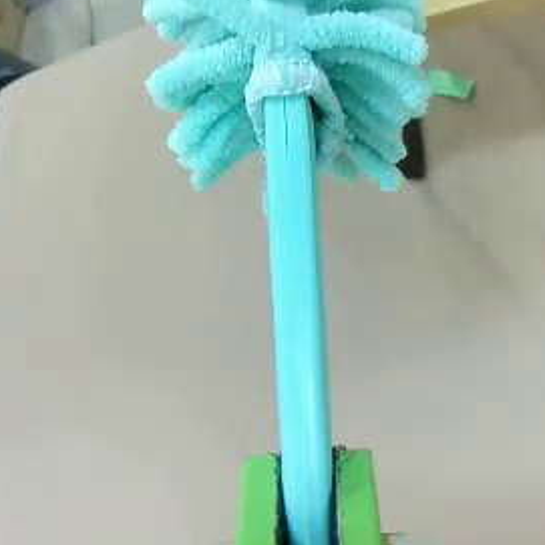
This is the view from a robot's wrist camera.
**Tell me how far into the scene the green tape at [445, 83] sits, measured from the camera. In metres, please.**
approximately 0.460 m

